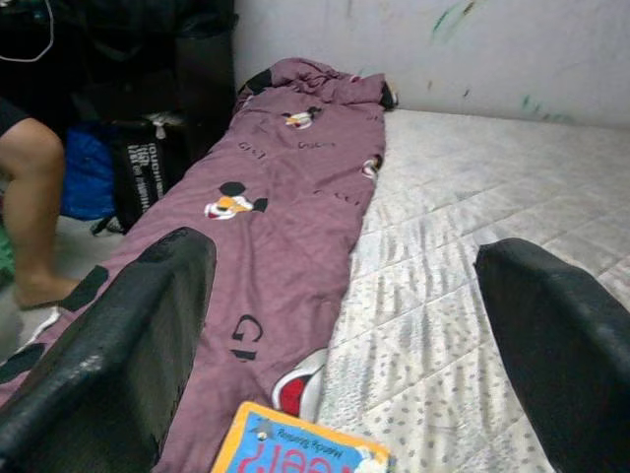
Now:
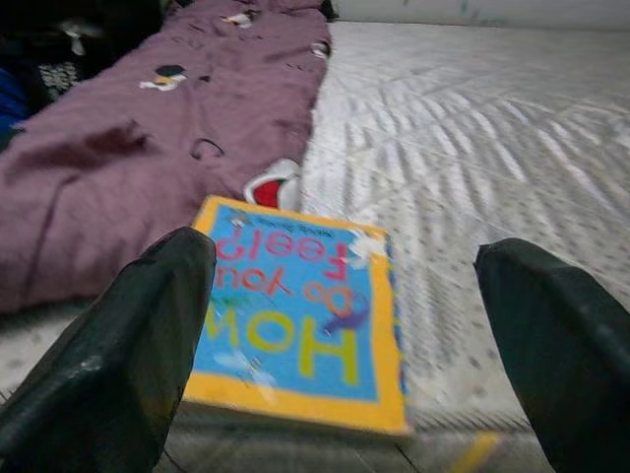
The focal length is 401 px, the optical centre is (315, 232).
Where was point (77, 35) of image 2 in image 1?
[161, 124]
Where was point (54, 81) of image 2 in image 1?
[138, 158]
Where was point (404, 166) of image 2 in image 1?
[425, 346]
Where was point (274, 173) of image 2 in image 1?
[301, 369]
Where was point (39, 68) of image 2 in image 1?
[128, 148]
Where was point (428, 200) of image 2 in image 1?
[439, 401]
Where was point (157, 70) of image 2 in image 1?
[221, 188]
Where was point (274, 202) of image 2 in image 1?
[296, 403]
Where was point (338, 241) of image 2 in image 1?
[345, 464]
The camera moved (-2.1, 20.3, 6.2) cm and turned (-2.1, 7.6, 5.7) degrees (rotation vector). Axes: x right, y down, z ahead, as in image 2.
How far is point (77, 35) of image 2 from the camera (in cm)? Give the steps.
Match in image 1: (161, 124)
Lens distortion: small
Without the rotation = (161, 124) rotated by (2.1, -7.6, -5.7) degrees = (82, 120)
Disparity in y = 120 - 35 = 85 px
Pixels from centre = 120 - 232 = -112 px
Depth = (focal length * move down - pixels from centre * move ahead) / disparity = (401 * 20.3 - (-112) * 6.2) / 85 = (8140.3 - (-694.4)) / 85 = 8834.7 / 85 = 103.9 cm
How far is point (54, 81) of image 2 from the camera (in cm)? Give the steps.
Match in image 1: (138, 158)
Lens distortion: small
Without the rotation = (138, 158) rotated by (2.1, -7.6, -5.7) degrees = (61, 159)
Disparity in y = 159 - 81 = 78 px
Pixels from centre = 159 - 232 = -73 px
Depth = (focal length * move down - pixels from centre * move ahead) / disparity = (401 * 20.3 - (-73) * 6.2) / 78 = (8140.3 - (-452.6)) / 78 = 8592.9 / 78 = 110.2 cm
